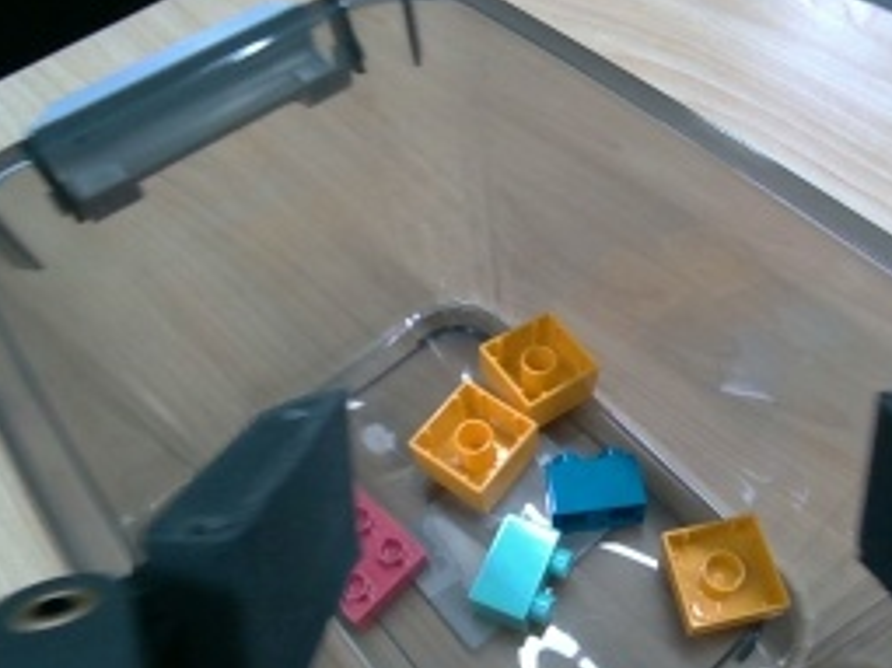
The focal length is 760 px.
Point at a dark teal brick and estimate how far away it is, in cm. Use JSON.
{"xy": [596, 487], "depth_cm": 25.4}
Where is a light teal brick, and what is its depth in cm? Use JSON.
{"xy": [519, 568], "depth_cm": 24.0}
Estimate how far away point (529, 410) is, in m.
0.265
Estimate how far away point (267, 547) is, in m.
0.072
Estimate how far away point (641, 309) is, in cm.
24.4
